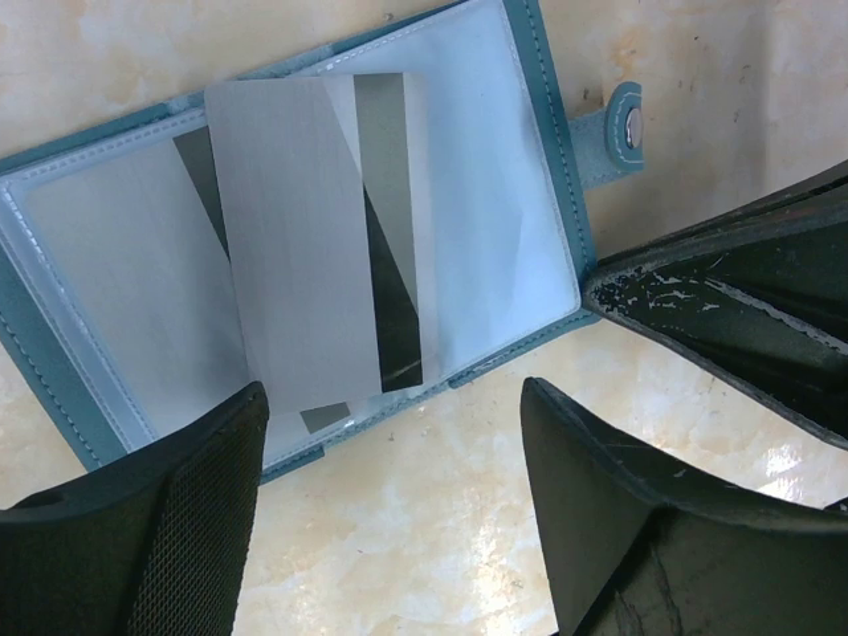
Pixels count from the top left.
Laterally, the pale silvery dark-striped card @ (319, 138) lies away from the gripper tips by 1.9 cm left.
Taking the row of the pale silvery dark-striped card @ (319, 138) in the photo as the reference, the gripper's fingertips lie below it.
